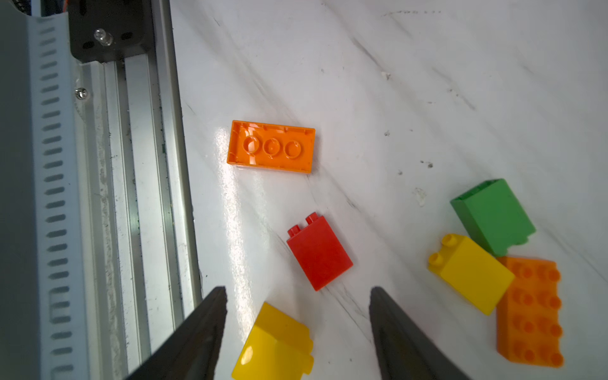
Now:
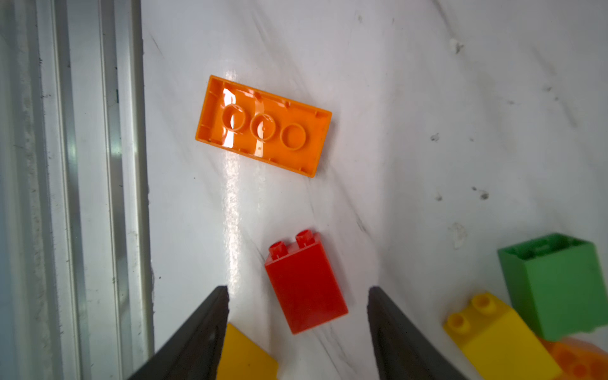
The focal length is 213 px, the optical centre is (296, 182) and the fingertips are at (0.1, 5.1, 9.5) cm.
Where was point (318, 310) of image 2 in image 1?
[331, 268]
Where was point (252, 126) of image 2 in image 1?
[264, 148]
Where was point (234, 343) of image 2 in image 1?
[269, 316]
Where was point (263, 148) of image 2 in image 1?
[273, 160]
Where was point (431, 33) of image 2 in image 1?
[369, 70]
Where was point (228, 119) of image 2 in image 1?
[247, 146]
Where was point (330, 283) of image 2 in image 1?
[336, 245]
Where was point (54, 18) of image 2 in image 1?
[119, 105]
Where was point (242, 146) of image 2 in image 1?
[259, 162]
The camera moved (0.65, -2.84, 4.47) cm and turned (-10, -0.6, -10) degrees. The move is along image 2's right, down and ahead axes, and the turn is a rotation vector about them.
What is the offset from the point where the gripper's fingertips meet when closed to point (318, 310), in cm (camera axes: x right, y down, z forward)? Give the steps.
Same point in image 1: (331, 268)
Lens distortion: small
Without the rotation = (331, 268) rotated by (10, 0.6, 10) degrees = (320, 232)
Shift in y = 232 - 310 = -78 px
Pixels from centre = 232 - 182 = 50 px
Depth = (focal length * move down - pixels from centre * move ahead) / shift = (213 * (-2.84) - 50 * 4.47) / (-78) = (-604.92 - 223.5) / (-78) = -828.42 / (-78) = 10.6 cm
Right of the camera: about 1.1 cm
Down from the camera: about 6.0 cm
From the fingertips = (right, down, depth) - fingertips = (1.1, 6.0, 10.6) - (0.1, 5.1, 9.5) = (1.0, 0.9, 1.1) cm
Between the fingers? maybe
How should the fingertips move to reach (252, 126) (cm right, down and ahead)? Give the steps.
Same point in image 1: (264, 148)
Lens distortion: small
Without the rotation = (264, 148) rotated by (10, 0.6, 10) degrees = (275, 103)
Shift in x = 275 - 252 = 23 px
Pixels from centre = 275 - 296 = -21 px
Depth = (focal length * move right - pixels from centre * move ahead) / shift = (213 * 0.65 - (-21) * 4.47) / 23 = (138.45 - (-93.87)) / 23 = 232.32 / 23 = 10.1 cm
Right of the camera: about -2.1 cm
Down from the camera: about -2.5 cm
From the fingertips = (right, down, depth) - fingertips = (-2.1, -2.5, 10.1) - (0.1, 5.1, 9.5) = (-2.2, -7.6, 0.6) cm
Between the fingers? no
